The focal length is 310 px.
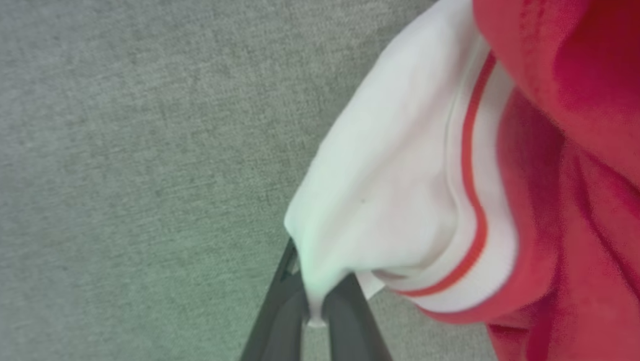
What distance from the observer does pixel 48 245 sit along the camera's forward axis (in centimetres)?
10.7

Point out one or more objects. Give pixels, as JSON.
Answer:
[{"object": "garment", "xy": [606, 155]}]

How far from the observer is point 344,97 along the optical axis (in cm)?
9.6

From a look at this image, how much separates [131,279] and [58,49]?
3.19 inches

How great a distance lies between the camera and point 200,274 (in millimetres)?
108

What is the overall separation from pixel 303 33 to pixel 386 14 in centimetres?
2.6

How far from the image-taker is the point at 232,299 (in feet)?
0.362

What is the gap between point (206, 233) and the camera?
0.343 feet

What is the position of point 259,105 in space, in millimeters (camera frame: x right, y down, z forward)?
(-19, -24, 97)

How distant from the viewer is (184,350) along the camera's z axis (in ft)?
0.379

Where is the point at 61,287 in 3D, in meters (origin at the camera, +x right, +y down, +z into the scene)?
(-0.096, 0.040, 0.110)

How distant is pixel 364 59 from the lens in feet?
0.310

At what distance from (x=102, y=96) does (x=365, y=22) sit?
8.7 centimetres

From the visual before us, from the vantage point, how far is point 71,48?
3.74 inches

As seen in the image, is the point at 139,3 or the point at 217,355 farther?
the point at 217,355

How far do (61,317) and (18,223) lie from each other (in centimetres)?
3.9

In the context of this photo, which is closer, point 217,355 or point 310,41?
point 310,41
